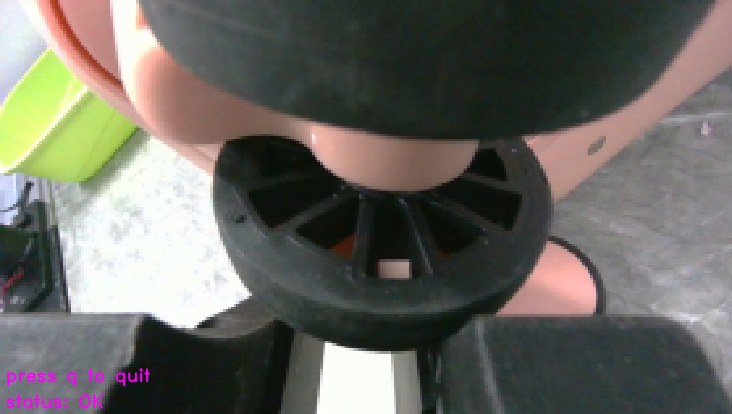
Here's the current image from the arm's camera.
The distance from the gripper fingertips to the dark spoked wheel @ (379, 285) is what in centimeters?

around 9.2cm

